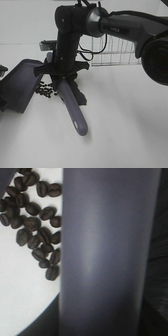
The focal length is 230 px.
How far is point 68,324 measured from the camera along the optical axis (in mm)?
87

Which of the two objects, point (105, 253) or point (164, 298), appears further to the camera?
point (164, 298)

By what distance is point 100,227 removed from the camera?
0.074m

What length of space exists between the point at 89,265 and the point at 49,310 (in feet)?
0.099

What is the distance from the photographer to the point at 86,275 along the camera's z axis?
0.080m

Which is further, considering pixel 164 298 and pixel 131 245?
pixel 164 298

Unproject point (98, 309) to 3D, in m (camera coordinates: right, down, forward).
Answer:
(0.005, 0.021, 0.083)

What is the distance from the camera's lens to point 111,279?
80mm

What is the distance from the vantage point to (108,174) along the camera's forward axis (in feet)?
0.229

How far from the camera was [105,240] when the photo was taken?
0.248ft

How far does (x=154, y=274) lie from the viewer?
0.448ft

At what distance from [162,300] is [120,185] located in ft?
0.309

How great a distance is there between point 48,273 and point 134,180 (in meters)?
0.100

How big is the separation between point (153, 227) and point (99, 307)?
67 millimetres

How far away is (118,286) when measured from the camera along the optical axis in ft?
0.266

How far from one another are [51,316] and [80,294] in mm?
17

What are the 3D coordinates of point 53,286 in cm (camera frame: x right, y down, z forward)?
(-2.1, 2.3, 15.9)

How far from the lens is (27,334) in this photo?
0.078m

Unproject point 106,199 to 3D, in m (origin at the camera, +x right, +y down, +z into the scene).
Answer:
(0.007, -0.017, 0.072)
